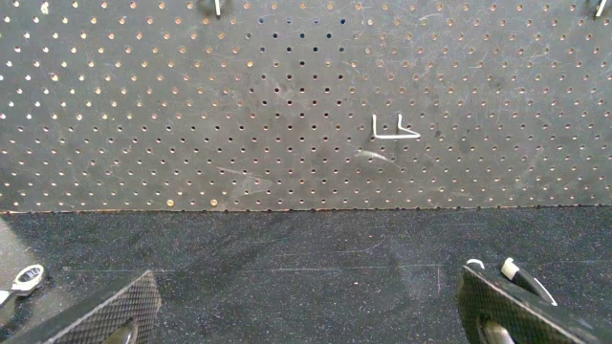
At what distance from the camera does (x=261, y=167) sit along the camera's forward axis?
353 millimetres

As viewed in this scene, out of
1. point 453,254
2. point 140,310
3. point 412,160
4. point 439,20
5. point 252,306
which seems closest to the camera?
point 140,310

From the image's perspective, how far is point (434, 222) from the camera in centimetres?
36.0

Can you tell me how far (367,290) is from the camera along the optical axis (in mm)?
278

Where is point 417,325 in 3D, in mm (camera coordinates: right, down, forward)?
(95, 123, 249)

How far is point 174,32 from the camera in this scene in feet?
0.960

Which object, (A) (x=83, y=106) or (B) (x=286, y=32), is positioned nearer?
(B) (x=286, y=32)

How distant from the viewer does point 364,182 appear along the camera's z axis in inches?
14.31

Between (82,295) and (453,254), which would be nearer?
(82,295)

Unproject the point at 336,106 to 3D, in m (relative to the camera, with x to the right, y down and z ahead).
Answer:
(0.038, -0.070, 0.325)

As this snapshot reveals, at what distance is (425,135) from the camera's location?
0.341 metres

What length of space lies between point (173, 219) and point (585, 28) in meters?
0.472

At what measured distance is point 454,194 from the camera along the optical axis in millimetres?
374

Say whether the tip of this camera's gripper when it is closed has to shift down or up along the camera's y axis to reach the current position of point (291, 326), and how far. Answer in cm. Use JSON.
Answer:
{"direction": "down", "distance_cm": 8.8}

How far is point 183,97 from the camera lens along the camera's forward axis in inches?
12.54

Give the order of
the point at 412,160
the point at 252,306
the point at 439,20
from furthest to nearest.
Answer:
1. the point at 412,160
2. the point at 439,20
3. the point at 252,306

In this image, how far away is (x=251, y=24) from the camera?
11.47 inches

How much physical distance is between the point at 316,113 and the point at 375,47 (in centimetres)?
8.6

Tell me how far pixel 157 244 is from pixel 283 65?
0.749 ft

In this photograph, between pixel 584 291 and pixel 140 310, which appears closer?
pixel 140 310

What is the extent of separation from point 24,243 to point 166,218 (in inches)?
5.67

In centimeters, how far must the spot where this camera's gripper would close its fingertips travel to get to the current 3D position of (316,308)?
18.5

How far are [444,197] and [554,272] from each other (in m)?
0.125

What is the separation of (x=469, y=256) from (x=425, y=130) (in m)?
0.139

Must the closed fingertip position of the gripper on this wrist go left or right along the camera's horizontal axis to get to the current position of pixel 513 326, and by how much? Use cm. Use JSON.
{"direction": "right", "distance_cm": 4.6}

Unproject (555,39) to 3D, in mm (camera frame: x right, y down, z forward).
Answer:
(252, -131, 302)

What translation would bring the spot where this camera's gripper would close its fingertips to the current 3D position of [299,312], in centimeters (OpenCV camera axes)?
(0.0, 8.1, 16.2)
